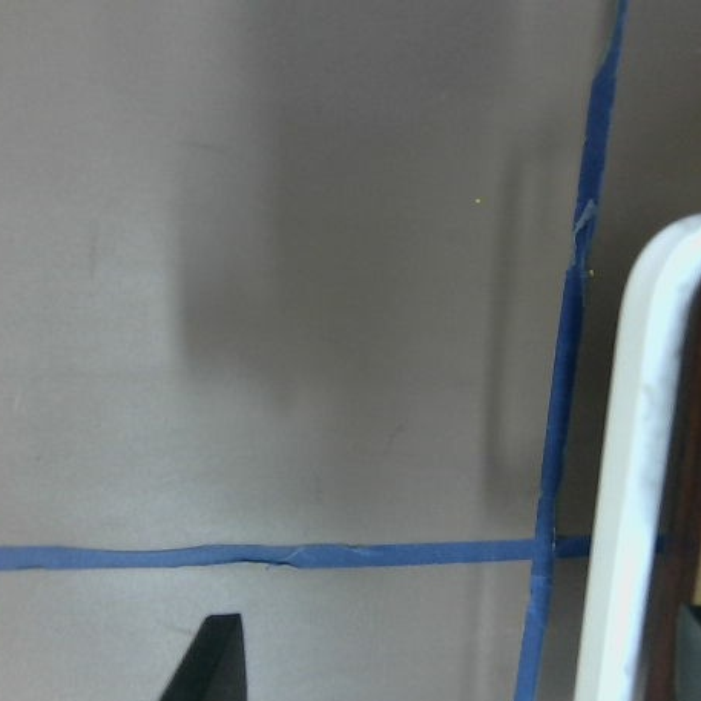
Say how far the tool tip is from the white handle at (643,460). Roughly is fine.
About 0.06 m straight-line.
